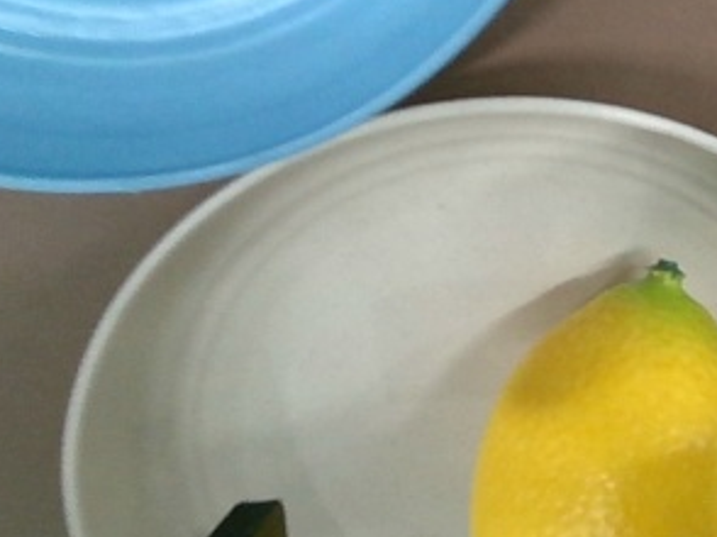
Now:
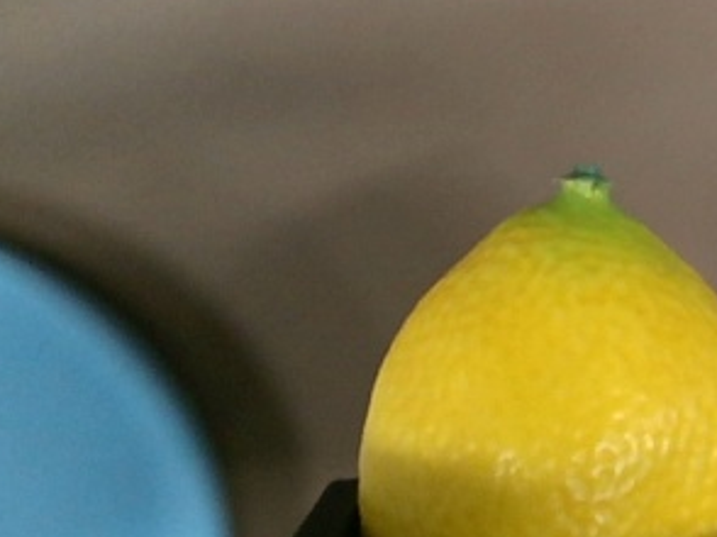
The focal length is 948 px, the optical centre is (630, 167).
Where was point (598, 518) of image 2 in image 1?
moved
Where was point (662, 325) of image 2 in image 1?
moved
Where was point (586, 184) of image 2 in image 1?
moved
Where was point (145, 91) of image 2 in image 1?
out of view
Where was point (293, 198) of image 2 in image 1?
out of view
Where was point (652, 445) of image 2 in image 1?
moved
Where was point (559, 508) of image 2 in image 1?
moved
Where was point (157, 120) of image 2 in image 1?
out of view
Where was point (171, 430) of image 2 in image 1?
out of view
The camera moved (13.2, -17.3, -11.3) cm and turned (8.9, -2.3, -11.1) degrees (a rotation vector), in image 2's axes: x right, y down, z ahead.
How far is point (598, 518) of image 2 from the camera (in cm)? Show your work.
Same point in image 1: it moved, so can't triangulate
Depth by eye ≈ 12.5 cm
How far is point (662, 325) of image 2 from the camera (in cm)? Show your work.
Same point in image 1: it moved, so can't triangulate
Depth by eye ≈ 13.9 cm
